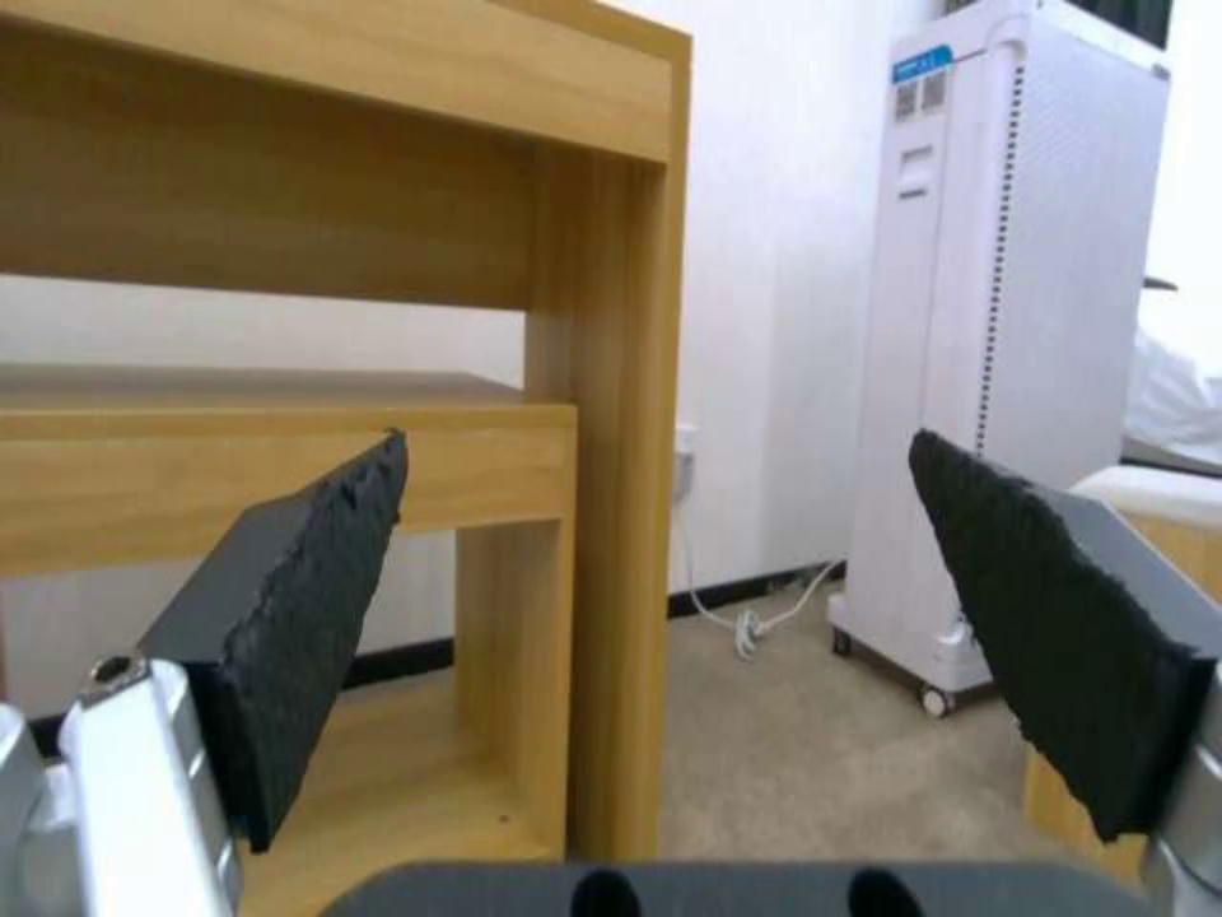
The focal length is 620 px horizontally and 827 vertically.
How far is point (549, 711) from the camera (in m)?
0.739
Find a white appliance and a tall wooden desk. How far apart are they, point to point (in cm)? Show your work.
White appliance: pixel (1020, 319), depth ≈ 111.9 cm
Tall wooden desk: pixel (382, 154), depth ≈ 78.7 cm
Offset across the image ≈ 104.0 cm
Depth offset = 111.9 - 78.7 = 33.2 cm
Total distance = √(offset across the image² + depth offset²) = √(104.0² + 33.2²) = 109.2 cm
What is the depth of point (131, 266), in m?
0.694
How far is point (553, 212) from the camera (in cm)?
85.4
